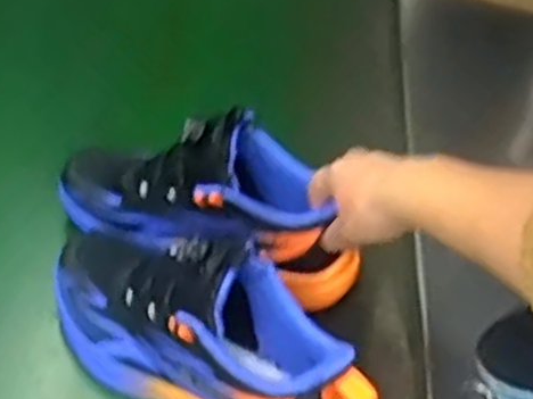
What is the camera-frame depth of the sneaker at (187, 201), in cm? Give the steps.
Edges: (69, 159), (361, 266)
Actual size across the line of sight ≈ 24.0 cm
Size in pixels = √((361 - 69)² + (266 - 159)²) = 311 px
Focal length ≈ 840 px
Distance = focal length × actual size / size in pixels = 840 × 24.0 / 311 = 64.8 cm
